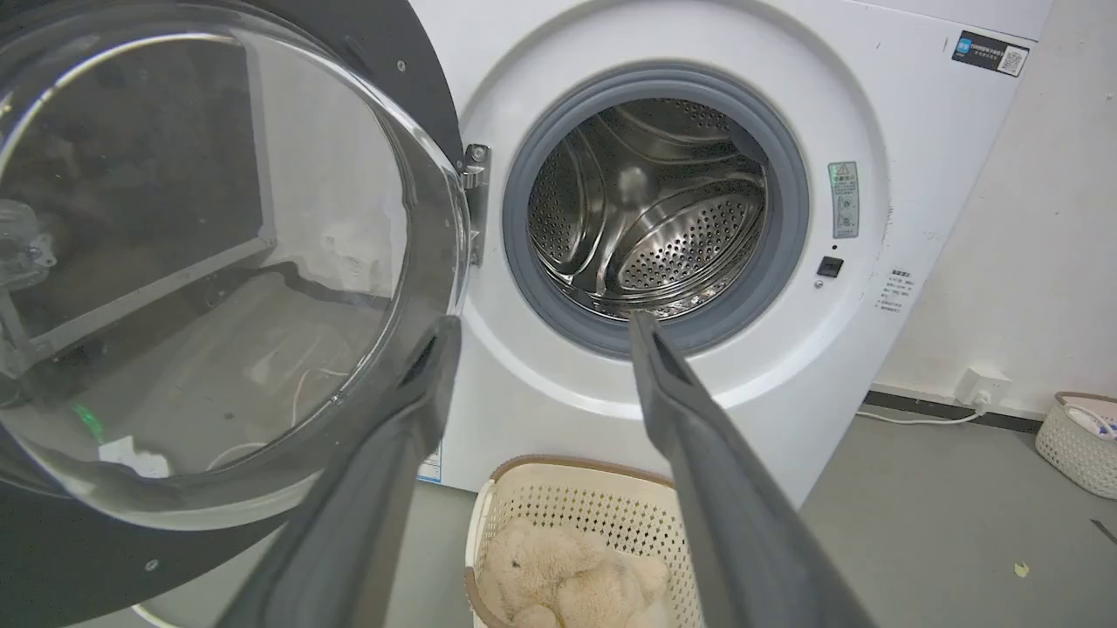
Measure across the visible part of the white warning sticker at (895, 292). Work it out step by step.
True size ≈ 4.6 cm
Endpoints: (887, 310), (906, 271)
Apparent size = √((906 − 887)² + (310 − 271)²) = 43 px
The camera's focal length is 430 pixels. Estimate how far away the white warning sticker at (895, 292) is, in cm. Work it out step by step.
Depth = focal length × true size / apparent size = 430 × 4.6 / 43 = 46.0 cm
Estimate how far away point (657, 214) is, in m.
0.836
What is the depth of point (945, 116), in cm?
38.2
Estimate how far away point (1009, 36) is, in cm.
34.7
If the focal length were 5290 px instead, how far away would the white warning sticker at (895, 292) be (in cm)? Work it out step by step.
Depth = focal length × true size / apparent size = 5290 × 4.6 / 43 = 565.9 cm
